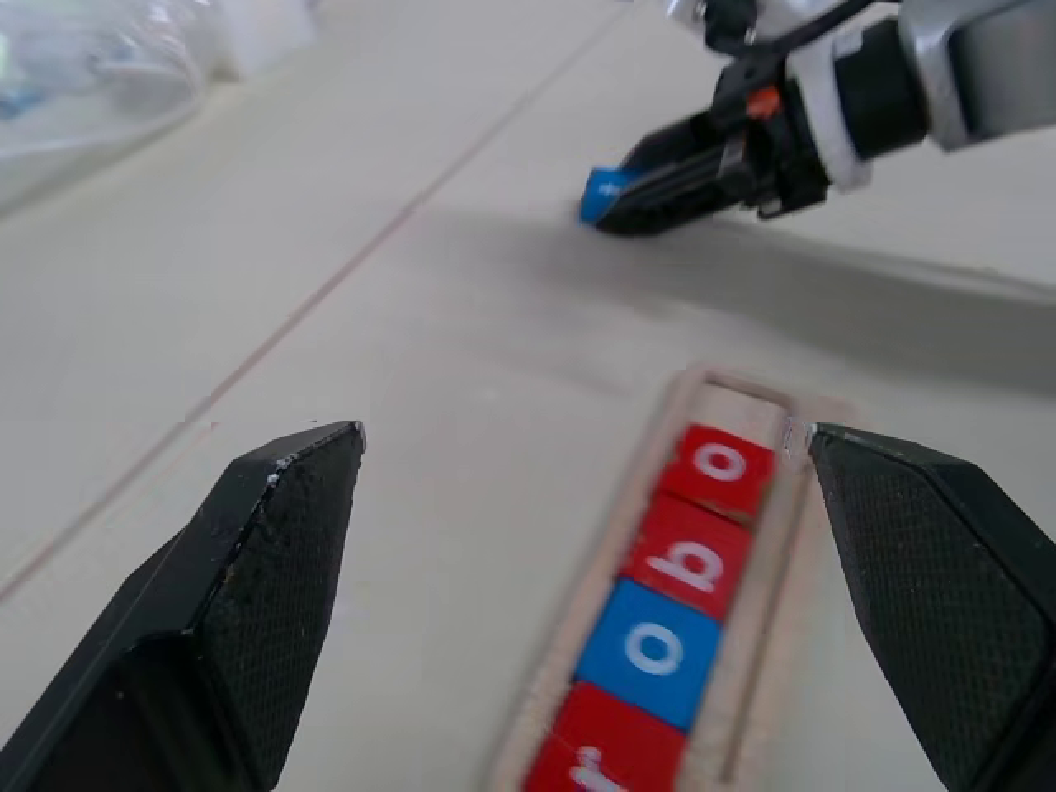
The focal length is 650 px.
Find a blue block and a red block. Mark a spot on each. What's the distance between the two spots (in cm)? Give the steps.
Blue block: pixel (650, 650), depth ≈ 17.2 cm
Red block: pixel (687, 556), depth ≈ 18.9 cm
Gap across the image ≈ 2.5 cm
Depth gap = 18.9 - 17.2 = 1.7 cm
Distance = √(gap across the image² + depth gap²) = √(2.5² + 1.7²) = 3.0 cm
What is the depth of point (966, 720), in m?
0.065
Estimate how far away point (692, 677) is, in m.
0.167
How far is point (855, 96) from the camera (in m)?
0.223
